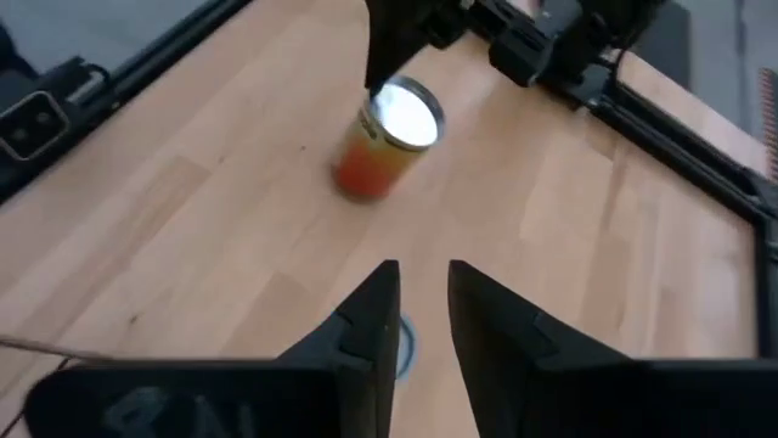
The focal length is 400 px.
**Question:** Work out how far the gripper fingertips are from the can at (x=395, y=129). Give it in mm. Leave out the unit.
**Answer:** 208

